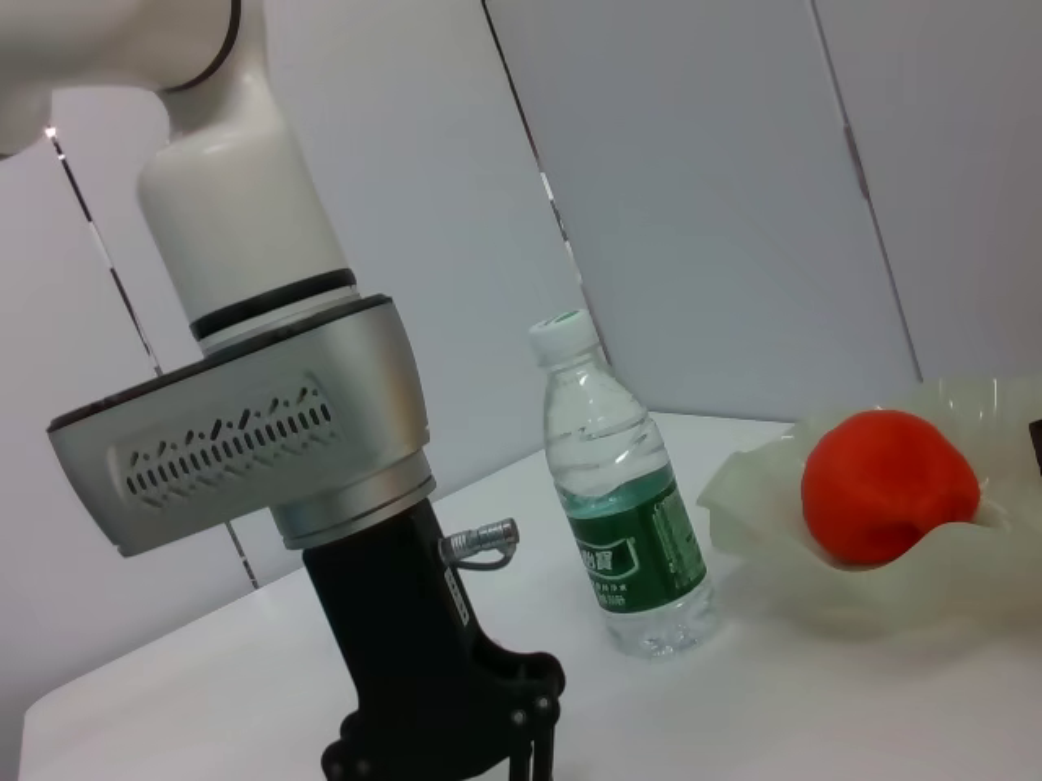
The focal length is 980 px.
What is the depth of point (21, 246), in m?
0.789
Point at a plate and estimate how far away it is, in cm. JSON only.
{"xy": [759, 488], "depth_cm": 55.6}
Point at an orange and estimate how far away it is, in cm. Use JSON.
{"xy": [888, 484], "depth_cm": 49.1}
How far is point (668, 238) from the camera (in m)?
0.838
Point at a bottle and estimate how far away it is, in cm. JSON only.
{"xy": [627, 508], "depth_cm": 47.8}
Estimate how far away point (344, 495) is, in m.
0.329
